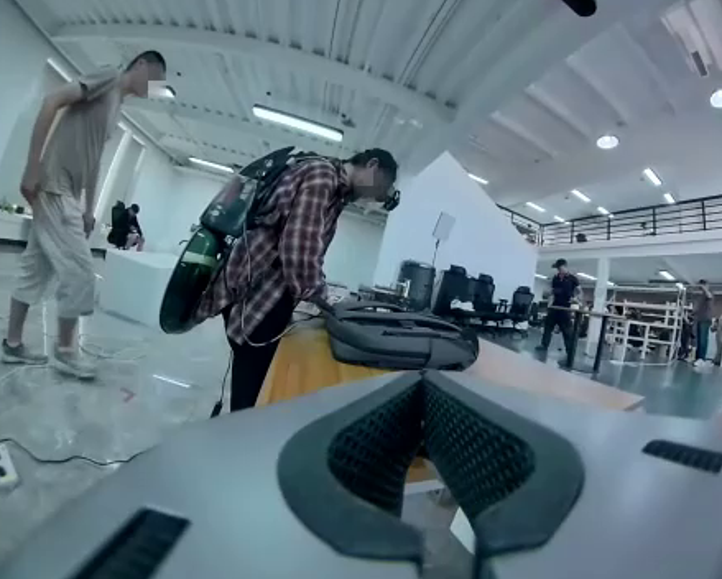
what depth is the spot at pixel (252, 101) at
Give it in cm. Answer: Around 293.8 cm.
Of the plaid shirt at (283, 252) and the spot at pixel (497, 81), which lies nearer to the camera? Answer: Looks like the plaid shirt at (283, 252).
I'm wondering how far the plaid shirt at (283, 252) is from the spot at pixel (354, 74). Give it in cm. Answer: It's about 228.1 cm.
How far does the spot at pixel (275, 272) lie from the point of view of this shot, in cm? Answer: Looks like 83.3 cm.
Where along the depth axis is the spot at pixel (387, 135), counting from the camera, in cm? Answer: Depth: 309.8 cm.
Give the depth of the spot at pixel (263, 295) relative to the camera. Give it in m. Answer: The spot at pixel (263, 295) sits about 0.820 m away.
